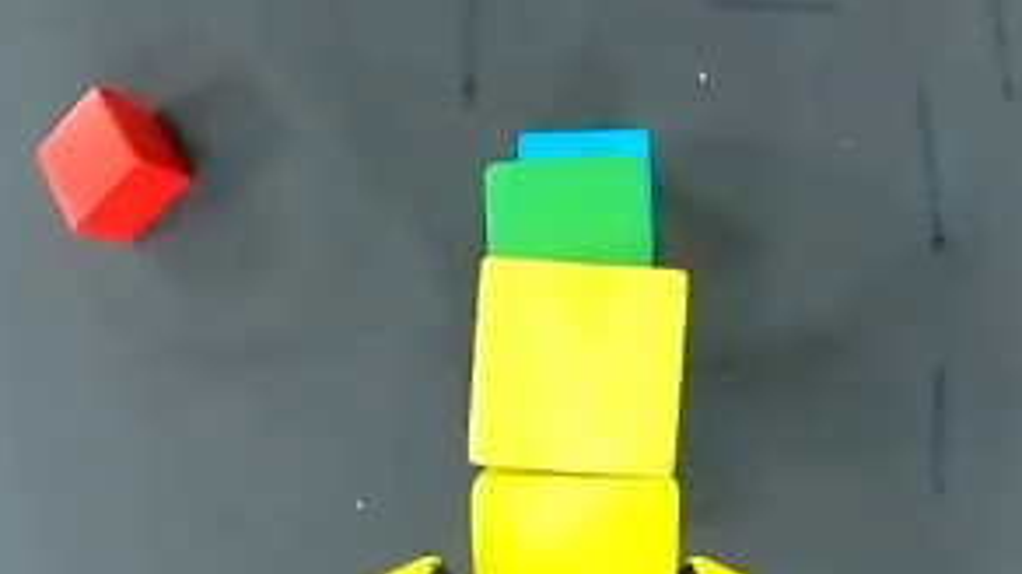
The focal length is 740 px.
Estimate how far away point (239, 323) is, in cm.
19.3
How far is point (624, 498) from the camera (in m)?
0.104
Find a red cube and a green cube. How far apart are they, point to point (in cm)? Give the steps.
Red cube: pixel (113, 166), depth: about 16.5 cm
Green cube: pixel (572, 204), depth: about 13.6 cm
Difference in the image plane: about 12.4 cm
Depth difference = 16.5 - 13.6 = 2.9 cm
Straight-line distance = sqrt(difference in the image plane^2 + depth difference^2) = sqrt(12.4^2 + 2.9^2) = 12.7 cm
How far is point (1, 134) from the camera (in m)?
0.196
